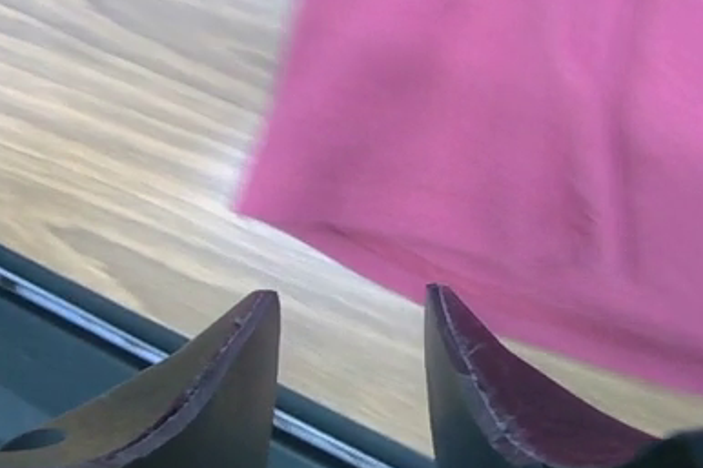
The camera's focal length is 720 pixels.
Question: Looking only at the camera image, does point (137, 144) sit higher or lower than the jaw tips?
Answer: higher

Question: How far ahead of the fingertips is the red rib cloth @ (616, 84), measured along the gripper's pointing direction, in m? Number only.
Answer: 0.082

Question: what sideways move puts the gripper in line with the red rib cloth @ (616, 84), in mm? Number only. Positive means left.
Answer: -76

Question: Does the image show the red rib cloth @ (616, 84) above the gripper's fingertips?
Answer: yes

